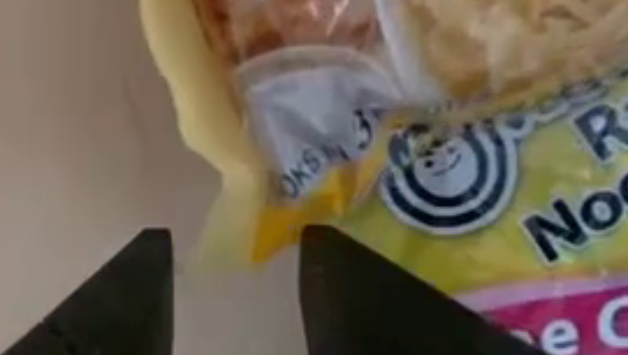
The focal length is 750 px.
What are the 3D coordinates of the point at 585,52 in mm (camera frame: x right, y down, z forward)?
(38, -19, 118)

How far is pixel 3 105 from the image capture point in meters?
0.142

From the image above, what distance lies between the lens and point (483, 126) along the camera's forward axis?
0.379ft

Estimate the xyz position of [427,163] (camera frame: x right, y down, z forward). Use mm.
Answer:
(16, -2, 115)

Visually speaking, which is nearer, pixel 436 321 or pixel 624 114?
pixel 436 321

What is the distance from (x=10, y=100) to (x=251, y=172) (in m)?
0.061

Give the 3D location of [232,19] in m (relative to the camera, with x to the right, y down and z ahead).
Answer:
(-0.012, -0.024, 0.111)

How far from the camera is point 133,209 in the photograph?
15.4 cm

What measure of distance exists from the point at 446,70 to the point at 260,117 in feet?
0.091

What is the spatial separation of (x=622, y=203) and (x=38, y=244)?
108 millimetres

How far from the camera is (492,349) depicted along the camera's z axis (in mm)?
73

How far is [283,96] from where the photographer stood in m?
0.112

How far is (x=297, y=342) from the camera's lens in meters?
0.167

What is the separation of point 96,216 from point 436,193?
74mm

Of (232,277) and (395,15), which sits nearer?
(395,15)

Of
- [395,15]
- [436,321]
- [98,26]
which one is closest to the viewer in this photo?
[436,321]

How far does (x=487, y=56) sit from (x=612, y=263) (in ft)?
0.110

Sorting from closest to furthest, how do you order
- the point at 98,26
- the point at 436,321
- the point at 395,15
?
the point at 436,321, the point at 395,15, the point at 98,26

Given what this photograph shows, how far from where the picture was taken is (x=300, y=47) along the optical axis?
0.111 m

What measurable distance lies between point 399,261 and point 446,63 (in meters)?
0.029

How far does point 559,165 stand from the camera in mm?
116

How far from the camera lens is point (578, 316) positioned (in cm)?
11.6

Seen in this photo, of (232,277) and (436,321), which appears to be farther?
(232,277)
